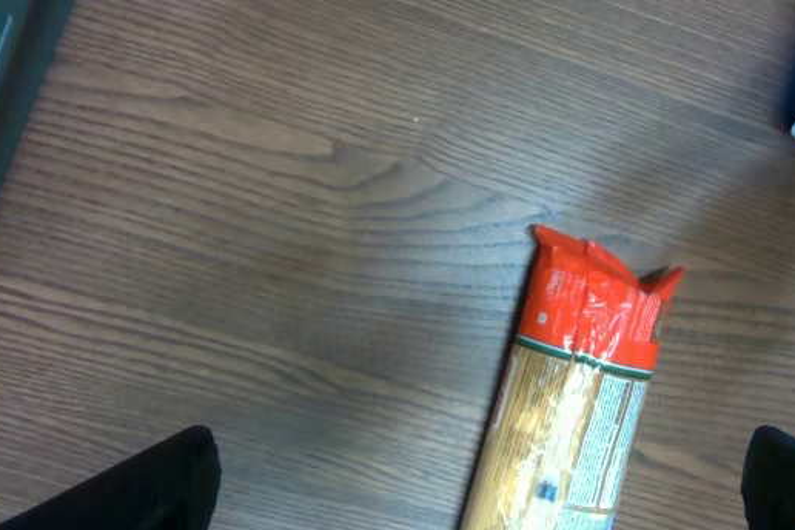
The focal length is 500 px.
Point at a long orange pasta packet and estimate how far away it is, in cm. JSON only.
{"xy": [583, 356], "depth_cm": 27.2}
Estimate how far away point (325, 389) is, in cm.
29.1
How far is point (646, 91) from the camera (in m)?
0.314
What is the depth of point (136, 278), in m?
0.276
